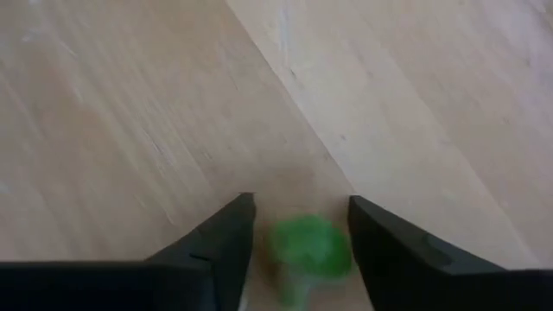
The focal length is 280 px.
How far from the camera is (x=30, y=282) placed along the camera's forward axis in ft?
0.114

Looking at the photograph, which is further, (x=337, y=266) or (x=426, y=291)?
(x=337, y=266)

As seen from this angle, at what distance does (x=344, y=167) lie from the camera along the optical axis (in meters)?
0.114

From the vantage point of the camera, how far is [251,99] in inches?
4.56

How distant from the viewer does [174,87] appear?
11.6 cm

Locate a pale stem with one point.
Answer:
[295, 292]

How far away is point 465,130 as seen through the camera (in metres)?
0.117

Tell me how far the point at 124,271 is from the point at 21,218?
110 millimetres

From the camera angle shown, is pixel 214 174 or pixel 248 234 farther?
pixel 214 174

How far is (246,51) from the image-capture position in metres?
0.118

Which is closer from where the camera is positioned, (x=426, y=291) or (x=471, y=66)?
(x=426, y=291)

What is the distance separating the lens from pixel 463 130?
4.60 inches

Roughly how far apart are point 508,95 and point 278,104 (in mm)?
99

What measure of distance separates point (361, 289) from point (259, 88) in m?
0.090

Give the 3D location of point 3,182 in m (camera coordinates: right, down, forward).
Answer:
(-0.108, 0.010, 0.109)

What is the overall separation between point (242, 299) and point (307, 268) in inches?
1.12

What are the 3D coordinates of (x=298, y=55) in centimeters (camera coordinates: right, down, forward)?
(0.9, -4.3, 11.9)

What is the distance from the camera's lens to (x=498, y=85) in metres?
0.120
